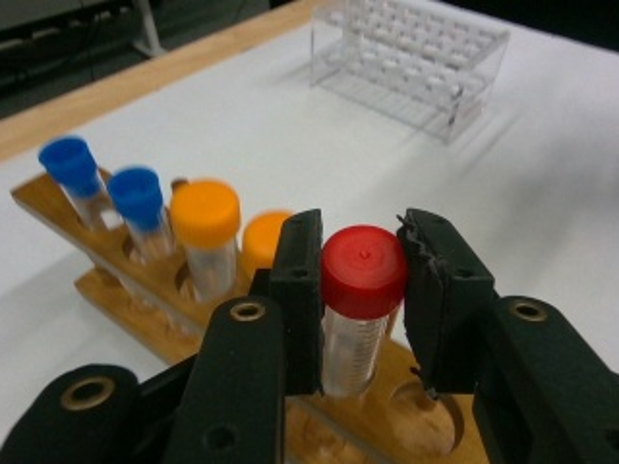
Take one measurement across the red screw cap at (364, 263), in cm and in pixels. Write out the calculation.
Physical size ≈ 2.0 cm
Opposite edges: (364, 227), (364, 319)
Size in pixels = 319 - 227 = 92 px
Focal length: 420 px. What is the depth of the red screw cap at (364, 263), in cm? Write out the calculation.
Depth = focal length * physical size / size in pixels = 420 * 2.0 / 92 = 9.1 cm
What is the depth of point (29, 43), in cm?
179.2
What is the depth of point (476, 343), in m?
0.076
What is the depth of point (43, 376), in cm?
21.7
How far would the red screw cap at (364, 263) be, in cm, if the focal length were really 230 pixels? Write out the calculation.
Depth = focal length * physical size / size in pixels = 230 * 2.0 / 92 = 5.0 cm
